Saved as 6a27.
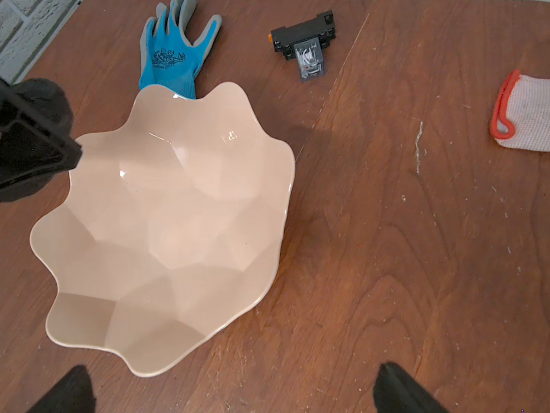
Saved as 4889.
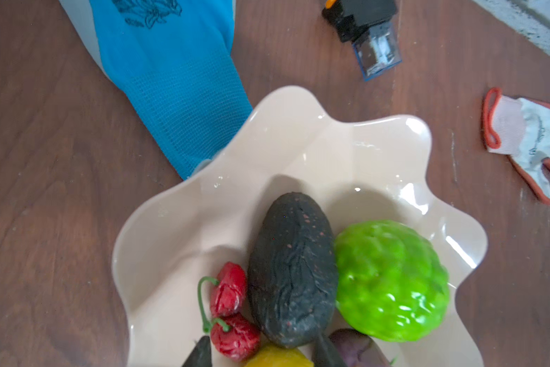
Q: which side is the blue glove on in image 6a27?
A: Left
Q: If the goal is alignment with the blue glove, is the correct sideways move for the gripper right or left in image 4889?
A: Left
